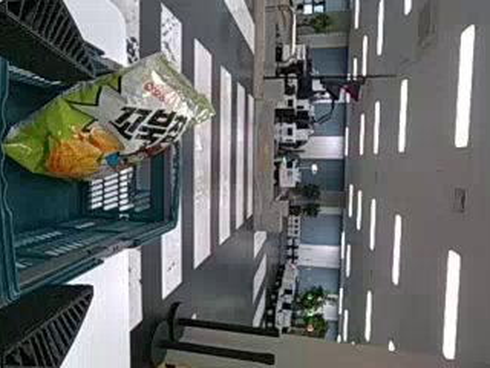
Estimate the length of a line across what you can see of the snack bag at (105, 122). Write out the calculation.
Physical size ≈ 21.3 cm
Edges: (20, 163), (189, 84)
Size in pixels = √((189 − 20)² + (163 − 84)²) = 187 px
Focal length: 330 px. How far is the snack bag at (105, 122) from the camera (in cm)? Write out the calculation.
Distance from the camera = focal length × physical size / size in pixels = 330 × 21.3 / 187 = 37.6 cm
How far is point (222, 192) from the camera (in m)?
4.30
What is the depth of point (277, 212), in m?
6.97
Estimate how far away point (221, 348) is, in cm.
235.9
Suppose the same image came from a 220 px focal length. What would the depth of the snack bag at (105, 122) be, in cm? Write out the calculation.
Distance from the camera = focal length × physical size / size in pixels = 220 × 21.3 / 187 = 25.1 cm
